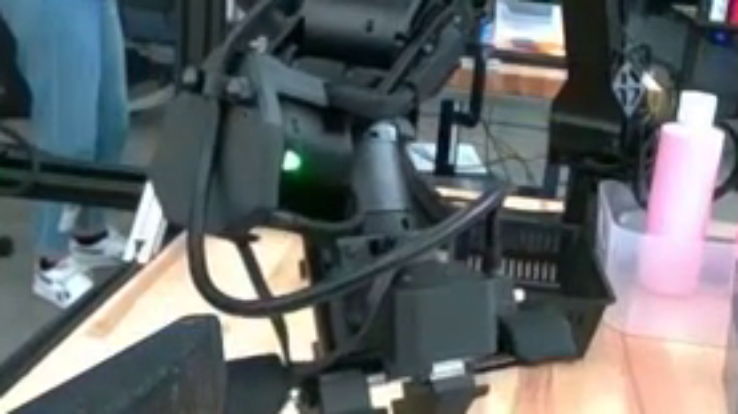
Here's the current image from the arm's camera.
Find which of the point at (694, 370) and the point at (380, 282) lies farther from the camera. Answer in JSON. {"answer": "point at (694, 370)"}
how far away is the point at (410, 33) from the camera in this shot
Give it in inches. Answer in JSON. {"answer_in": 15.6}
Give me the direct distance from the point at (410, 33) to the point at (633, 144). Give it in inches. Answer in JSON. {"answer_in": 14.5}
